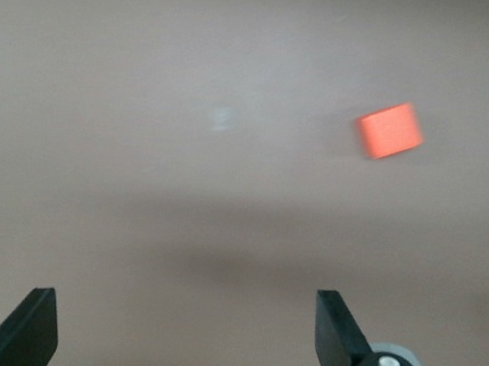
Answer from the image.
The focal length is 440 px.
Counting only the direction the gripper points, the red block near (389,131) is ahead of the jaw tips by 33.7 centimetres.
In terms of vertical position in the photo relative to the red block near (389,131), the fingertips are further down.
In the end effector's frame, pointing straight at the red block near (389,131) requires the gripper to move up.
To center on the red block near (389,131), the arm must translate right.
